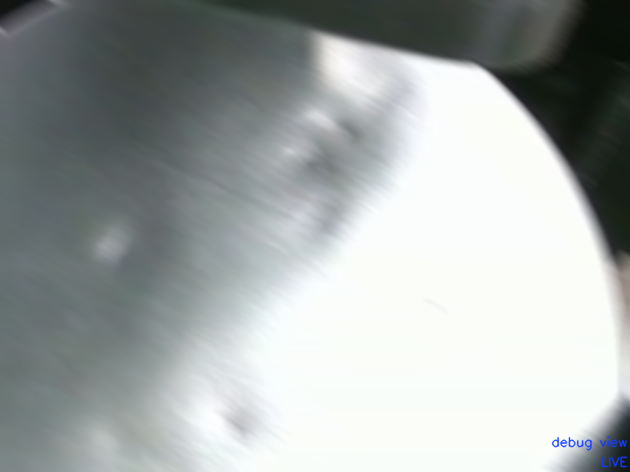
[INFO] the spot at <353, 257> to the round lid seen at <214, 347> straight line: 0.017 meters
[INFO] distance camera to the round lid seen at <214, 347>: 0.090 meters
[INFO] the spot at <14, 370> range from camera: 0.086 meters
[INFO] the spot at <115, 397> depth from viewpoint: 0.087 meters
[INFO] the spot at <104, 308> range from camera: 0.088 meters
